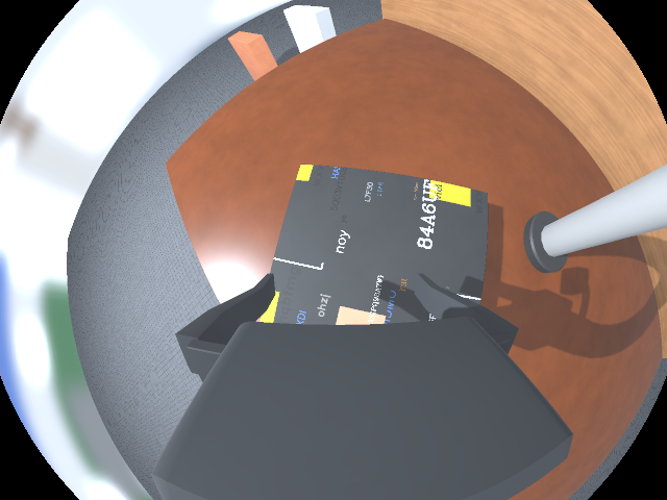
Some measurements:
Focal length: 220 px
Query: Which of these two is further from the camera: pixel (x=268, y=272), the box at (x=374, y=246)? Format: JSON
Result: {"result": "pixel (x=268, y=272)"}
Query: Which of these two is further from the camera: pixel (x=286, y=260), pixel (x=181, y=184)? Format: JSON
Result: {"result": "pixel (x=181, y=184)"}
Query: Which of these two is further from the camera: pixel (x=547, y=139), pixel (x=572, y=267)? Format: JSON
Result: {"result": "pixel (x=547, y=139)"}
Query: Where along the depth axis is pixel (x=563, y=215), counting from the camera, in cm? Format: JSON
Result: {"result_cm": 22.1}
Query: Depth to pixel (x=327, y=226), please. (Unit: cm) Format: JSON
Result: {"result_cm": 23.9}
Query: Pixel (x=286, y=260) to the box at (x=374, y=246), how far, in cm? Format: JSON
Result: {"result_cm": 9.7}
